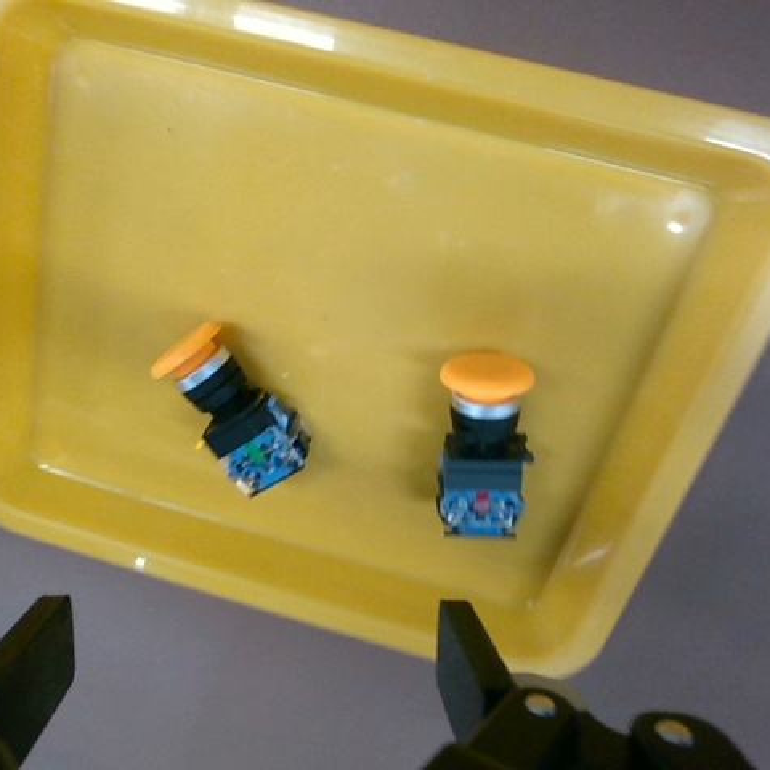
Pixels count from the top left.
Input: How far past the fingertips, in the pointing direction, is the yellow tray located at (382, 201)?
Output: 11.6 cm.
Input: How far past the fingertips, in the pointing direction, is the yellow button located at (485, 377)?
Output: 10.3 cm.
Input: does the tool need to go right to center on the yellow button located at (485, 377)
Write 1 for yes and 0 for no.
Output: 1
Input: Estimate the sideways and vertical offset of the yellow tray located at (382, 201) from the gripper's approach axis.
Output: You'd move 4.6 cm to the right and 12.7 cm up.
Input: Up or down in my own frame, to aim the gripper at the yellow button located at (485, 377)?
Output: You'd move up.
